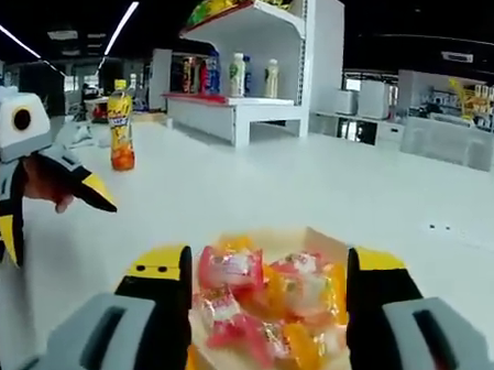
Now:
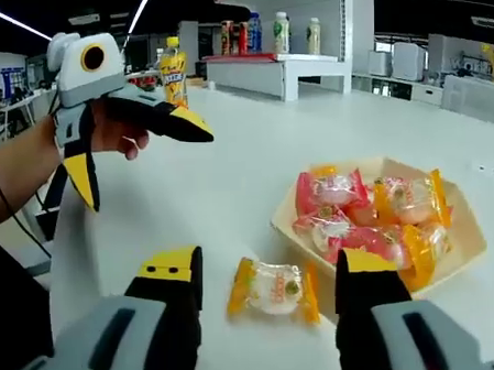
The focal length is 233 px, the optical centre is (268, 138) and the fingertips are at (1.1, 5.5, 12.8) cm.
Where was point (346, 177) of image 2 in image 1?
[246, 257]
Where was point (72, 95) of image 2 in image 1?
[6, 152]
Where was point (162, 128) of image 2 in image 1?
[78, 192]
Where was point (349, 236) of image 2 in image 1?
[234, 323]
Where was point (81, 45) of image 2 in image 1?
[12, 106]
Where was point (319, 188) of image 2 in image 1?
[214, 267]
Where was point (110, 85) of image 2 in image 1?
[39, 143]
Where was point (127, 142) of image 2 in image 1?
[56, 198]
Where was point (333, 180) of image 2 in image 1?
[230, 261]
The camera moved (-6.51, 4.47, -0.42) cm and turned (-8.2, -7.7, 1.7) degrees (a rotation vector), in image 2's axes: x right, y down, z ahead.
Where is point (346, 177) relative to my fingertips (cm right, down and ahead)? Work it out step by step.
Match in image 1: (246, 257)
Lens distortion: too large to triangulate
Depth by eye ≈ 20.8 cm
Right of the camera ≈ 7.3 cm
Down from the camera ≈ 3.7 cm
Offset = (right, down, depth) − fingertips = (7.3, 3.7, 20.8) − (1.1, 5.5, 12.8) = (6.2, -1.8, 8.0) cm
Would closing now pinch that exact spot? no
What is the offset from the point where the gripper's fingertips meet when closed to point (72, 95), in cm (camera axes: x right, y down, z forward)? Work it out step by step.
Match in image 1: (6, 152)
Lens distortion: too large to triangulate
Depth by eye ≈ 16.3 cm
Right of the camera ≈ -19.2 cm
Down from the camera ≈ -4.2 cm
Offset = (right, down, depth) − fingertips = (-19.2, -4.2, 16.3) − (1.1, 5.5, 12.8) = (-20.3, -9.7, 3.5) cm
Would closing now pinch that exact spot? no
